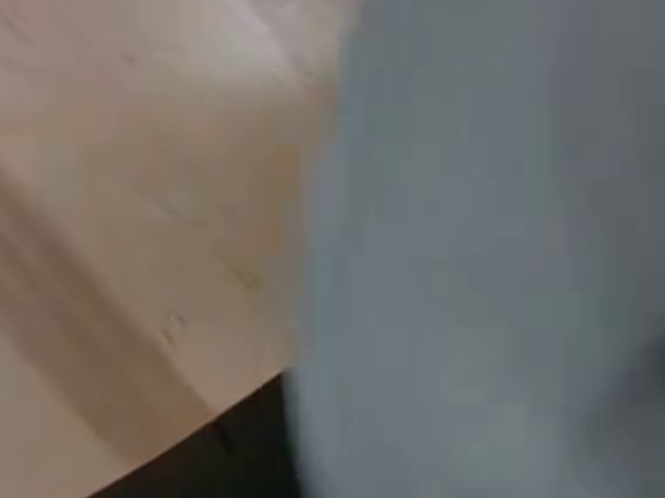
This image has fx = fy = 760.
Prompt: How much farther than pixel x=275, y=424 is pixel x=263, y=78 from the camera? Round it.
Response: 4cm.

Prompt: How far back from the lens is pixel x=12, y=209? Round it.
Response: 12cm.

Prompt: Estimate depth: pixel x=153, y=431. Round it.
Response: 14cm.

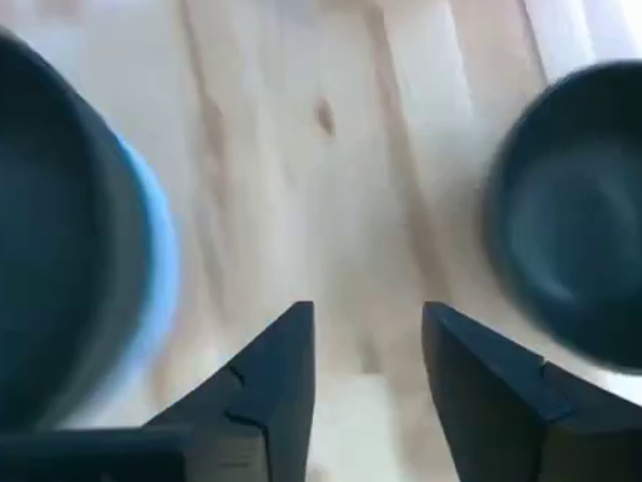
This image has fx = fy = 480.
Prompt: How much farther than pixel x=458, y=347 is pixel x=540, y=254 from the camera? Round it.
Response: 20cm.

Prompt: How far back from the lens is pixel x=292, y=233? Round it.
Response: 29cm.

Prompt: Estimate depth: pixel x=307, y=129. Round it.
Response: 29cm.

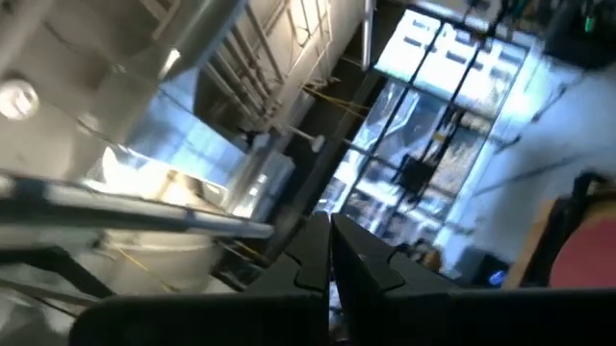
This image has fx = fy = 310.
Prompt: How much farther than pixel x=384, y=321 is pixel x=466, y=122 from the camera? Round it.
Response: 395cm.

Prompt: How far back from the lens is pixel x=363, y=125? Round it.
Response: 441cm.

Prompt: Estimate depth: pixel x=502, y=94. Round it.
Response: 393cm.

